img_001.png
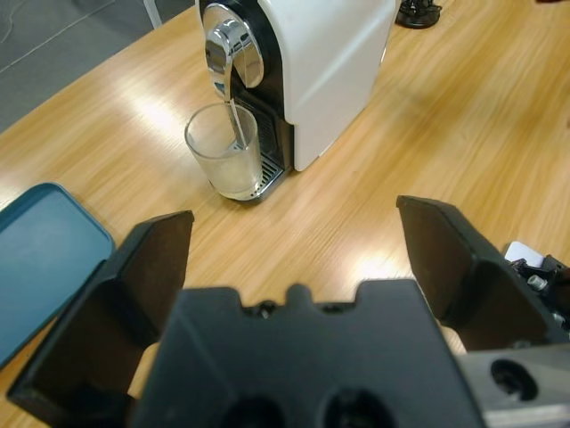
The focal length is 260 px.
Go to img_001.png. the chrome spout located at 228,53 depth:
20.9 centimetres
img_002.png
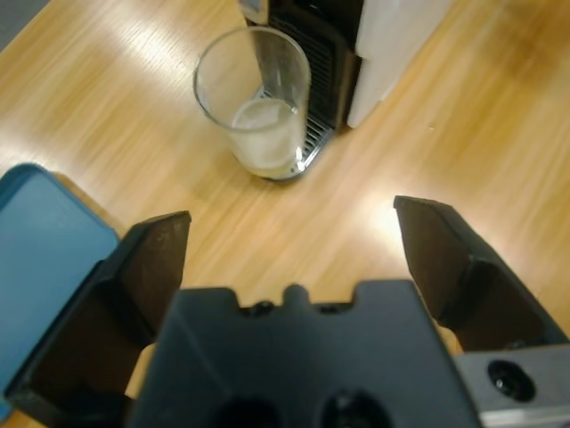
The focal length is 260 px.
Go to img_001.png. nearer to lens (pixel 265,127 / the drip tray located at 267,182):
pixel 265,127
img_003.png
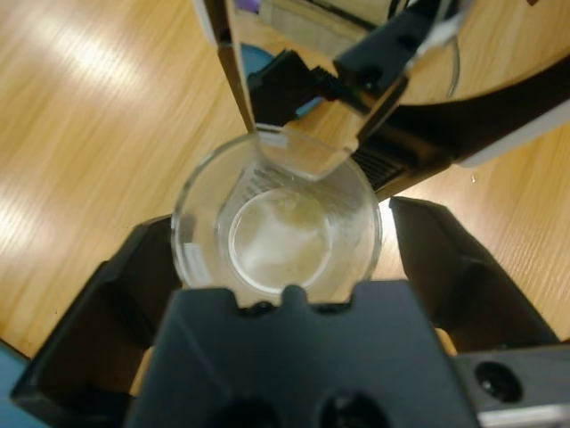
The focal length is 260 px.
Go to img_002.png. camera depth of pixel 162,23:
30.2 centimetres
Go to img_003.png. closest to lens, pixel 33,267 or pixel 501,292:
pixel 501,292
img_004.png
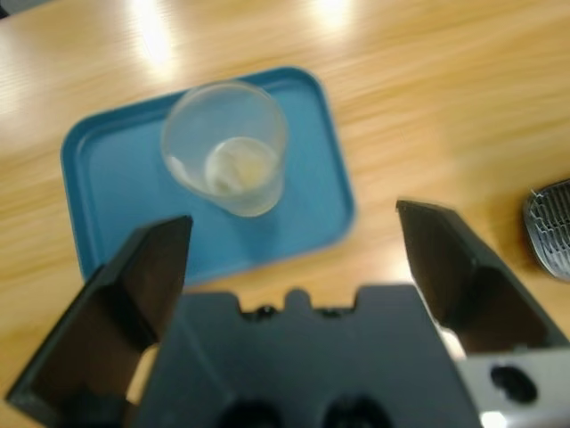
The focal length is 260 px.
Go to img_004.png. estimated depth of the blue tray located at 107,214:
23.6 centimetres
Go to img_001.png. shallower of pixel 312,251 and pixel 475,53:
pixel 312,251
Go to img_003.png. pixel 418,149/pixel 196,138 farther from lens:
pixel 196,138
